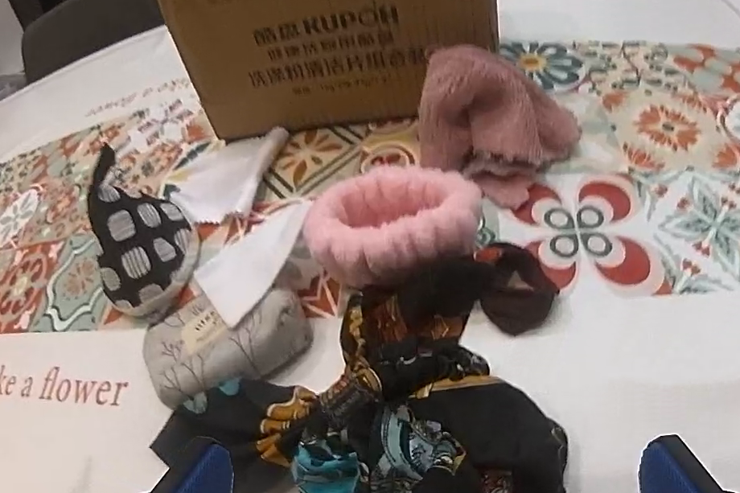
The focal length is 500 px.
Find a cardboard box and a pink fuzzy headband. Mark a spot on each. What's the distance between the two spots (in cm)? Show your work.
Cardboard box: at (314, 18), depth ≈ 28.5 cm
Pink fuzzy headband: at (434, 218), depth ≈ 23.1 cm
Gap in the image plane ≈ 16.7 cm
Depth gap = 28.5 - 23.1 = 5.4 cm
Straight-line distance = sqrt(gap in the image plane^2 + depth gap^2) = sqrt(16.7^2 + 5.4^2) = 17.6 cm
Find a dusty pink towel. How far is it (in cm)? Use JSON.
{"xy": [488, 124], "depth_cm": 29.7}
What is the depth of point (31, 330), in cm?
29.8
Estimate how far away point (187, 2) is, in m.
0.265
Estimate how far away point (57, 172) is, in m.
0.427
